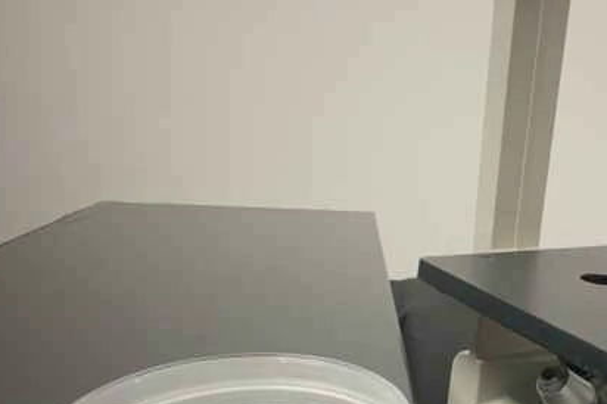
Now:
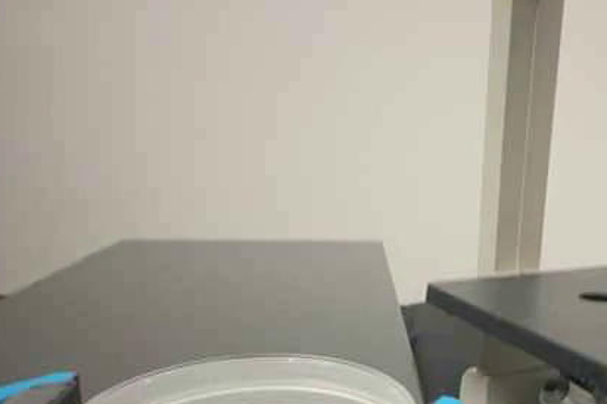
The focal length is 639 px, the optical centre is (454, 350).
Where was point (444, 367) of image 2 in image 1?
[433, 349]
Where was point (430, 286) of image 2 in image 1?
[423, 262]
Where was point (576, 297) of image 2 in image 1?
[578, 278]
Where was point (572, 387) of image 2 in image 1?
[571, 375]
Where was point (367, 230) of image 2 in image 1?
[361, 202]
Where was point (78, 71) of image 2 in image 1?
[62, 25]
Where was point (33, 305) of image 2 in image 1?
out of view
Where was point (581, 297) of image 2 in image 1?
[583, 278]
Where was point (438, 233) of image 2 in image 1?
[434, 208]
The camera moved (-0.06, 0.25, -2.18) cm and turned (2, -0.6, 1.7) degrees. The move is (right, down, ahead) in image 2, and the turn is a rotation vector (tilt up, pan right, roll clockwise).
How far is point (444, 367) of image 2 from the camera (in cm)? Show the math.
Same point in image 1: (433, 349)
Lens distortion: small
Without the rotation = (433, 349) rotated by (-2, 0.6, -1.7) degrees = (440, 372)
Disparity in y = 372 - 367 = 5 px, too small to triangulate
Depth by eye ≈ 67.1 cm
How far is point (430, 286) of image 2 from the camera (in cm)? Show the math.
Same point in image 1: (423, 262)
Lens distortion: small
Without the rotation = (423, 262) rotated by (-2, 0.6, -1.7) degrees = (428, 286)
Disparity in x = 428 - 430 = -2 px, too small to triangulate
Depth by eye ≈ 36.7 cm
